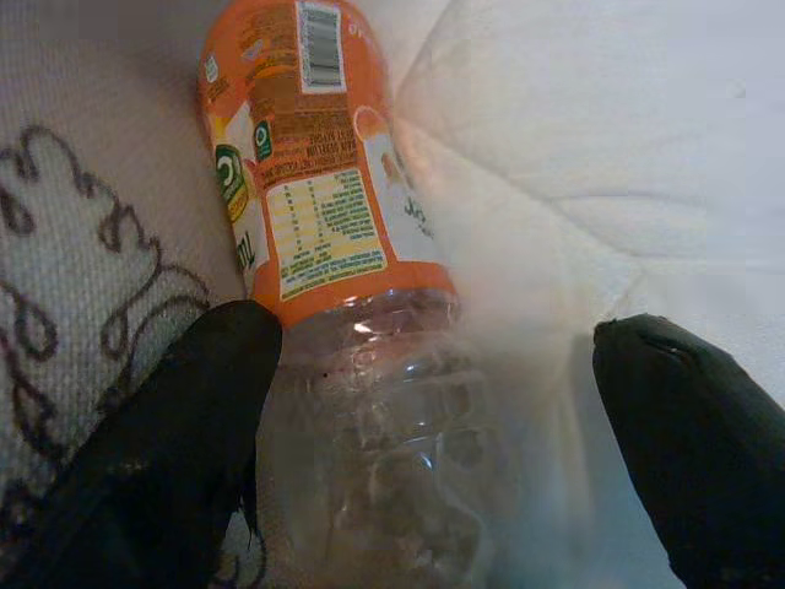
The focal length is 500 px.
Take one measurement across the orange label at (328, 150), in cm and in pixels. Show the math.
Actual size ≈ 4.3 cm
Endpoints: (220, 183), (389, 132)
Apparent size = sqrt((389 - 220)^2 + (183 - 132)^2) = 177 px
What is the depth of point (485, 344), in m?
0.12
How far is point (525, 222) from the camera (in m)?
0.13
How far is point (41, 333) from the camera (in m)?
0.07
